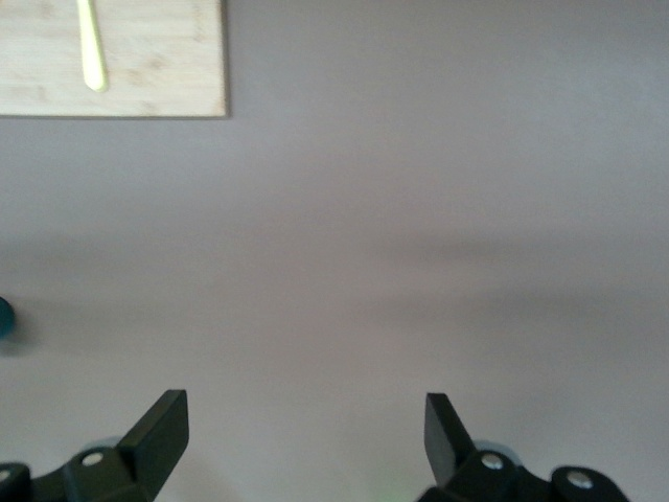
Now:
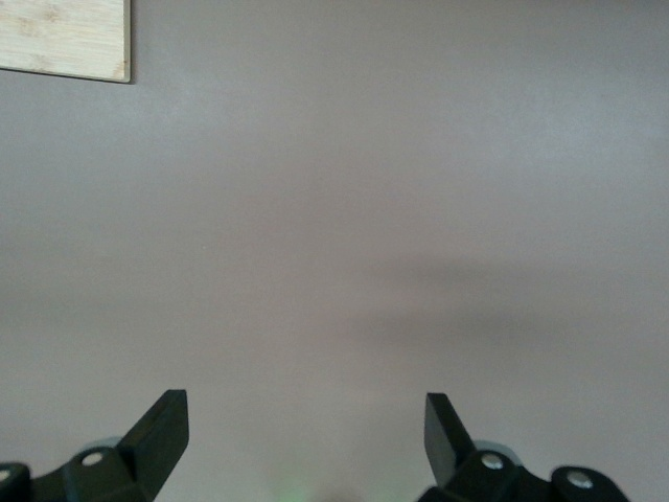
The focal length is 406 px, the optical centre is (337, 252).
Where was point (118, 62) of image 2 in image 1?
[217, 99]
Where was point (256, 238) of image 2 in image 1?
[351, 259]
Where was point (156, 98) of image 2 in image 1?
[251, 130]
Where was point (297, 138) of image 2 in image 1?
[388, 158]
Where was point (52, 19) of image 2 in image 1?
[157, 66]
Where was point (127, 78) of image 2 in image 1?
[224, 114]
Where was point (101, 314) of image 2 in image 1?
[207, 337]
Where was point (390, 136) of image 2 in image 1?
[483, 148]
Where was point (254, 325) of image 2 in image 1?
[351, 343]
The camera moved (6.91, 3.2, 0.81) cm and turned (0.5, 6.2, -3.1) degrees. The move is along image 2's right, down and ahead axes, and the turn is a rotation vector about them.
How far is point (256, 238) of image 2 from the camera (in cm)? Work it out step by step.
Match in image 1: (351, 259)
Lens distortion: small
With the camera's turn undone = (351, 259) rotated by (-0.5, -6.2, 3.1) degrees = (307, 262)
Disparity in x = 307 − 256 = 51 px
Pixels from centre = 307 − 337 = -30 px
Depth = (focal length × move right − pixels from centre × move ahead) ÷ disparity = (406 × 6.91 − (-30) × 0.81) ÷ 51 = (2805.46 − (-24.3)) ÷ 51 = 2829.76 ÷ 51 = 55.5 cm
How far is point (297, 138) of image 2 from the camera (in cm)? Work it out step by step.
Match in image 1: (388, 158)
Lens distortion: small
With the camera's turn undone = (388, 158) rotated by (-0.5, -6.2, 3.1) degrees = (349, 164)
Disparity in x = 349 − 297 = 52 px
Pixels from centre = 349 − 337 = 12 px
Depth = (focal length × move right − pixels from centre × move ahead) ÷ disparity = (406 × 6.91 − 12 × 0.81) ÷ 52 = (2805.46 − 9.72) ÷ 52 = 2795.74 ÷ 52 = 53.8 cm
